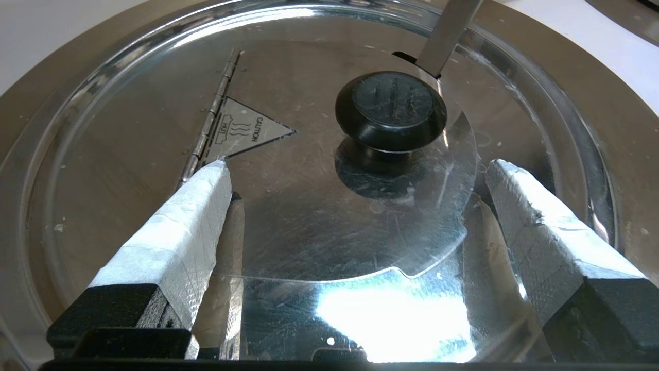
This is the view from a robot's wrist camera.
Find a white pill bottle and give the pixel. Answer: I can't tell, because I don't see any white pill bottle.
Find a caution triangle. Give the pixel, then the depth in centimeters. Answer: (247, 131), 15 cm
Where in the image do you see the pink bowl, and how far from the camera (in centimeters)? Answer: This photo doesn't show any pink bowl.
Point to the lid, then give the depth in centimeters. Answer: (319, 227), 13 cm
